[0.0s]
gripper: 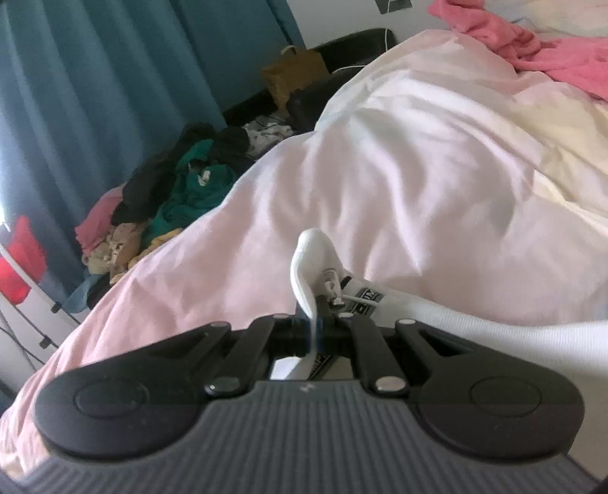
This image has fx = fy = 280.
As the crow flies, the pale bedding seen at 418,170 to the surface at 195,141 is 0.957 metres.
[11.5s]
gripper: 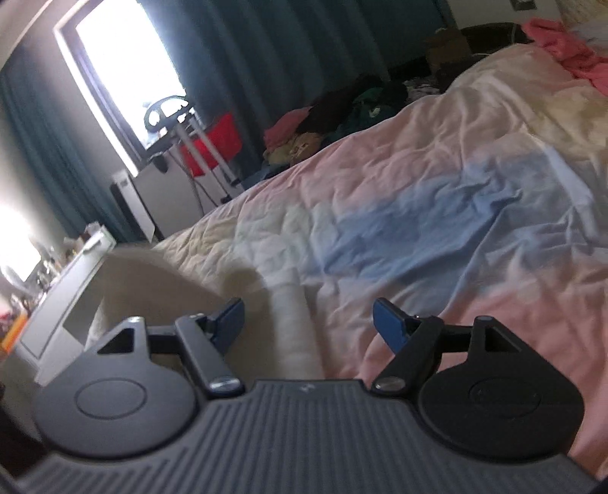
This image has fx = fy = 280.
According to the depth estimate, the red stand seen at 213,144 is 1.254 metres from the camera.
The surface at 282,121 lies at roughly 1.463 metres from the camera.
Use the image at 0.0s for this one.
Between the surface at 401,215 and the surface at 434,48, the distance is 0.357 metres.
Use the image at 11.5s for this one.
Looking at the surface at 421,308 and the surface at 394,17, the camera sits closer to the surface at 421,308.
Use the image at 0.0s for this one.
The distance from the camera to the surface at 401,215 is 0.198 metres.
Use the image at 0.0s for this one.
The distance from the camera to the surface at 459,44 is 0.342 metres.
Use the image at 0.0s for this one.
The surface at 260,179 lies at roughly 0.266 metres from the camera.
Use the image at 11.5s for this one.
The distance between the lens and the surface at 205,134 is 1.236 metres.
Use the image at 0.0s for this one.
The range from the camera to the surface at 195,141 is 0.963 metres.
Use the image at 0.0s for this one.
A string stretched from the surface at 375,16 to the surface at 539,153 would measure 1.289 metres.
